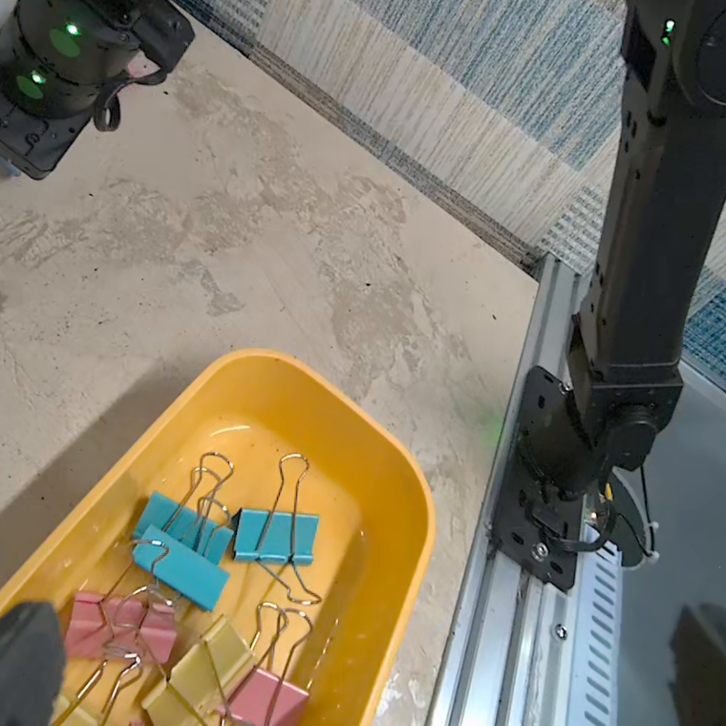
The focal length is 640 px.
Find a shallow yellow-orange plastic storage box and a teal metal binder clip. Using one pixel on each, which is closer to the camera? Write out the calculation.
Shallow yellow-orange plastic storage box: pixel (260, 409), depth ≈ 42.8 cm
Teal metal binder clip: pixel (164, 556), depth ≈ 31.1 cm
Comparison: 31.1 < 42.8
Closer: teal metal binder clip
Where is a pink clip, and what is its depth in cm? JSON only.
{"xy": [132, 624], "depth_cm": 31.9}
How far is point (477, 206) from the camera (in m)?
0.793
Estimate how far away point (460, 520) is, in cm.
47.6
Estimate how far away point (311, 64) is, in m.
0.787
